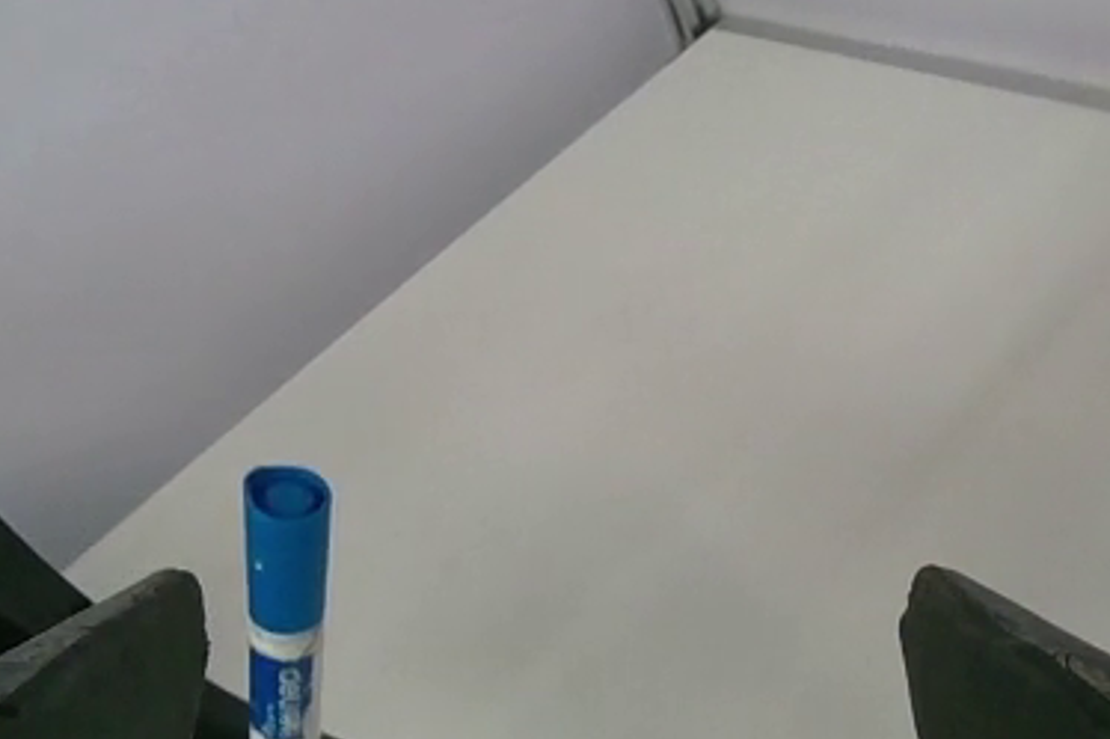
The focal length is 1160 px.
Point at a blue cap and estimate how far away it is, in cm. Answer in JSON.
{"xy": [283, 500], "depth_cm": 20.9}
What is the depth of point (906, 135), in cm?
70.9
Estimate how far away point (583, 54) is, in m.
0.91
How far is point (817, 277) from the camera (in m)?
0.65
